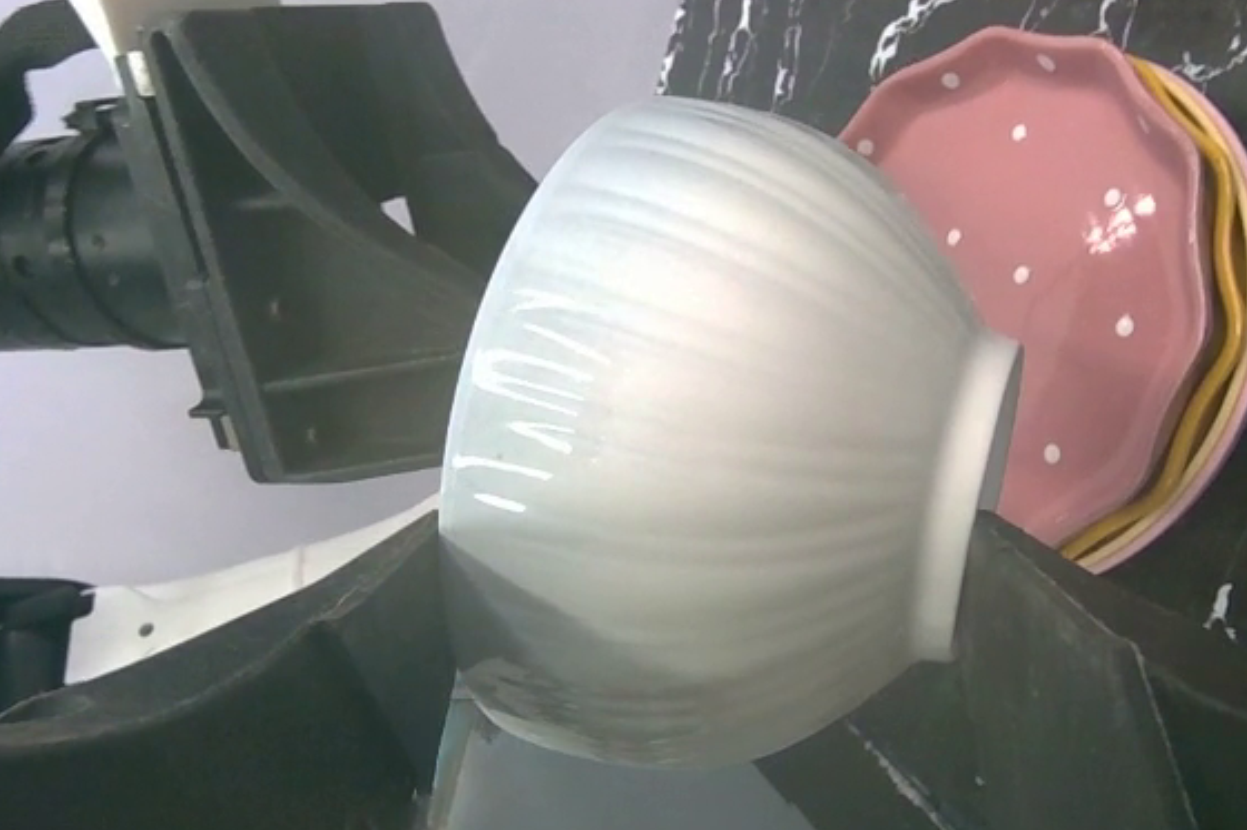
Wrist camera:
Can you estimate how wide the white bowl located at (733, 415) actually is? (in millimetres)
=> Approx. 73 mm
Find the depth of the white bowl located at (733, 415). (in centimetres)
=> Approx. 12.4 cm
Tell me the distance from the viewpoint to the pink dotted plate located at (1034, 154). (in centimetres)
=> Approx. 33.3 cm
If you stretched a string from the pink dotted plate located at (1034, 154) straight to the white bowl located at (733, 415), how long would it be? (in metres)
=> Approx. 0.251 m
